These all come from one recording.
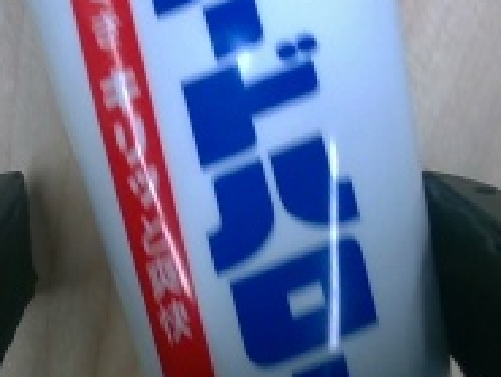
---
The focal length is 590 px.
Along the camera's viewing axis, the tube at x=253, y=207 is 7.1 cm out.
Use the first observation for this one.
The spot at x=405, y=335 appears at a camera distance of 7.9 cm.
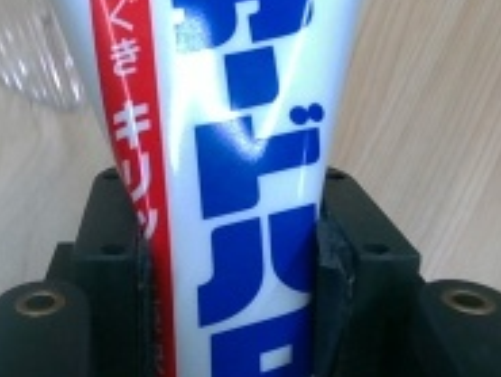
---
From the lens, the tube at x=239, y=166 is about 8.5 cm away.
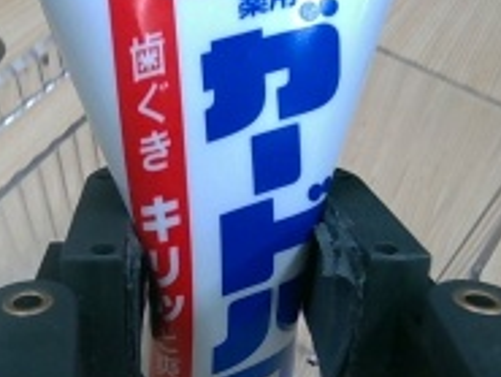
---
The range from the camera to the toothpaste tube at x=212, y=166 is 8.0 cm.
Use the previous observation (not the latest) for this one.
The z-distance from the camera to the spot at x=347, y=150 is 21.1 cm.
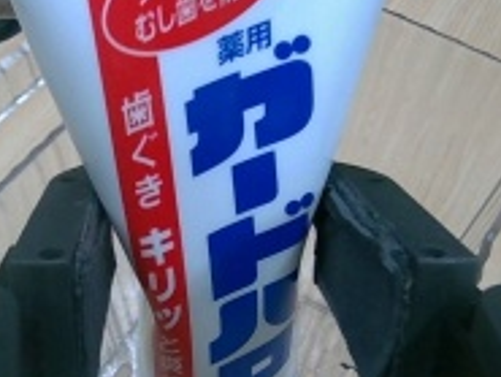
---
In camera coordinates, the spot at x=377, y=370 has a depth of 8.4 cm.
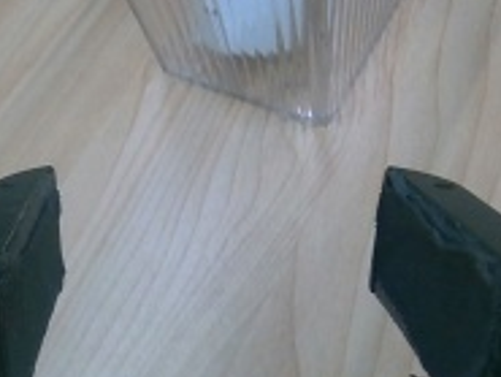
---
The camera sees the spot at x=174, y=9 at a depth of 20.8 cm.
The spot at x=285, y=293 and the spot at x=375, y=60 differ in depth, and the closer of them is the spot at x=285, y=293.
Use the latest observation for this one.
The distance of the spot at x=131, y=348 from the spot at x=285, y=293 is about 5.7 cm.
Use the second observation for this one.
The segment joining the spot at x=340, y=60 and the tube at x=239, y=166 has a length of 2.1 cm.
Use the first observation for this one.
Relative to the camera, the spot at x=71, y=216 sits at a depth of 9.9 cm.
